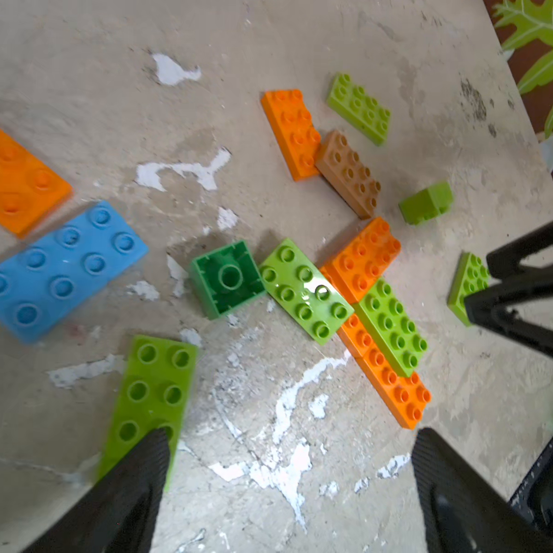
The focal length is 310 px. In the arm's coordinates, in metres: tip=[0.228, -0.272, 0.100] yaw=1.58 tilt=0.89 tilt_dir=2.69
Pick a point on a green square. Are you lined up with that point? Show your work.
Green square: at (297, 285)
Where the gripper would land if lowered straight down: (215, 415)
Gap right in the picture ≈ 0.041 m
Gap up in the picture ≈ 0.070 m
Picture right, in the arm's axes = (cos(yaw), sin(yaw)) = (cos(1.58), sin(1.58)) = (-0.009, 1.000)
Picture up, in the arm's axes = (-sin(yaw), cos(yaw)) = (-1.000, -0.009)
Move = gap right · picture right + gap up · picture up = 0.041 · (-0.009, 1.000) + 0.070 · (-1.000, -0.009) = (-0.070, 0.040) m
Goal = tip + move = (0.228, -0.272) + (-0.070, 0.040) = (0.158, -0.232) m
Distance to move = √((-0.070)² + 0.040²) = 0.081 m
Lined up (within 0.02 m)? 0.081 ≥ 0.02, so no
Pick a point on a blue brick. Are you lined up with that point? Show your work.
Blue brick: at (42, 283)
Where the gripper would land if lowered straight down: (215, 415)
Gap right in the picture ≈ -0.084 m
Gap up in the picture ≈ 0.056 m
Picture right, in the arm's axes = (cos(yaw), sin(yaw)) = (cos(1.58), sin(1.58)) = (-0.009, 1.000)
Picture up, in the arm's axes = (-sin(yaw), cos(yaw)) = (-1.000, -0.009)
Move = gap right · picture right + gap up · picture up = -0.084 · (-0.009, 1.000) + 0.056 · (-1.000, -0.009) = (-0.055, -0.085) m
Goal = tip + move = (0.228, -0.272) + (-0.055, -0.085) = (0.173, -0.357) m
Distance to move = √((-0.055)² + (-0.085)²) = 0.101 m
Lined up (within 0.02 m)? 0.101 ≥ 0.02, so no
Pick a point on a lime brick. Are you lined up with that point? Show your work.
Lime brick: at (386, 321)
Where the gripper would land if lowered straight down: (215, 415)
Gap right in the picture ≈ 0.114 m
Gap up in the picture ≈ 0.054 m
Picture right, in the arm's axes = (cos(yaw), sin(yaw)) = (cos(1.58), sin(1.58)) = (-0.009, 1.000)
Picture up, in the arm's axes = (-sin(yaw), cos(yaw)) = (-1.000, -0.009)
Move = gap right · picture right + gap up · picture up = 0.114 · (-0.009, 1.000) + 0.054 · (-1.000, -0.009) = (-0.055, 0.114) m
Goal = tip + move = (0.228, -0.272) + (-0.055, 0.114) = (0.173, -0.158) m
Distance to move = √((-0.055)² + 0.114²) = 0.127 m
Lined up (within 0.02 m)? 0.127 ≥ 0.02, so no
